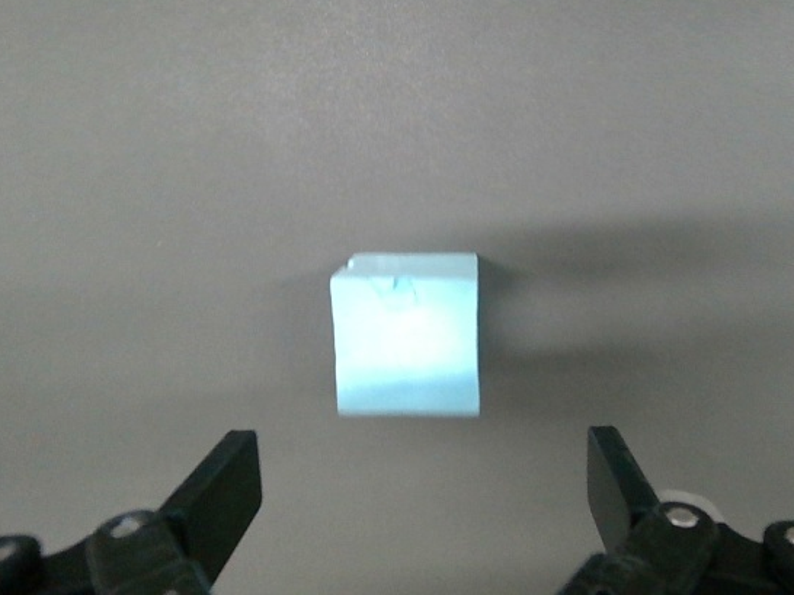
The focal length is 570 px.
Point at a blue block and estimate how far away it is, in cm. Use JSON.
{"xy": [406, 333], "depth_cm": 23.6}
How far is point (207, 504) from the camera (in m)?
0.12
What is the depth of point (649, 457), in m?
0.30
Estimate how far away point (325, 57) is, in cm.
26.7
